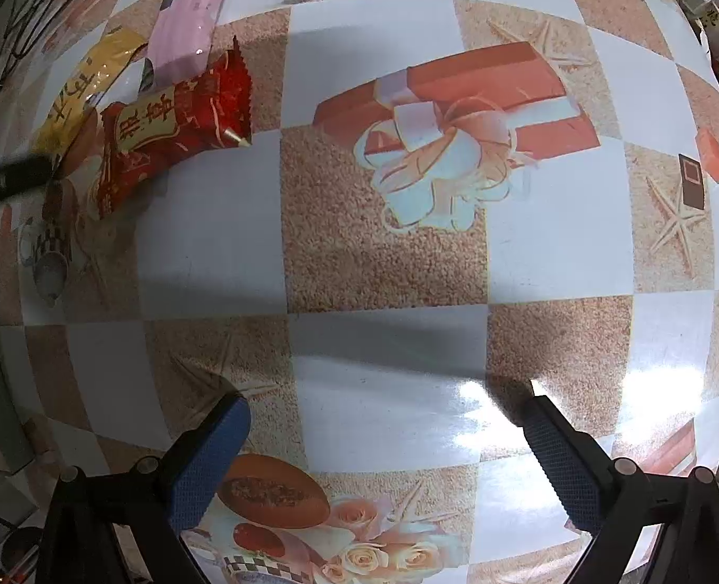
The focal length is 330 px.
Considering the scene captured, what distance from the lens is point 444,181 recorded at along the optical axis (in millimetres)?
107

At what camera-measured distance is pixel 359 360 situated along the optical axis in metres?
0.12

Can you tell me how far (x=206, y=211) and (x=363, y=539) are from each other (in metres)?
0.17

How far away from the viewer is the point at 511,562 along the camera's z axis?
125mm

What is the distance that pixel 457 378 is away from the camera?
0.374 ft

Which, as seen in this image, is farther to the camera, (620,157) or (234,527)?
(234,527)

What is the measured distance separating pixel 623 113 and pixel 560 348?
0.12 meters

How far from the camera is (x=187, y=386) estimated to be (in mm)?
123

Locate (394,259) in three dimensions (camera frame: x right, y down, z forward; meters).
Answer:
(0.012, -0.011, 0.111)

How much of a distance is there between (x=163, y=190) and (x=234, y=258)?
0.05 metres

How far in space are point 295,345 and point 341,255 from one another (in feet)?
0.12

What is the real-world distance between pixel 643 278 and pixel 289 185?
15.4cm

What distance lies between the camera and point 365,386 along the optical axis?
117 mm

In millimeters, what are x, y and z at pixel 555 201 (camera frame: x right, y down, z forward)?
(74, -35, 104)

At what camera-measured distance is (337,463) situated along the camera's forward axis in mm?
122

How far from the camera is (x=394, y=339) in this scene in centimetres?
11.4

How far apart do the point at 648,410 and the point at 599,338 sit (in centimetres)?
6.3

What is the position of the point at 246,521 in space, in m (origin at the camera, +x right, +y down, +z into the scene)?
(-0.062, 0.120, 0.132)

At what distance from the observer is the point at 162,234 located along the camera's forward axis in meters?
0.12
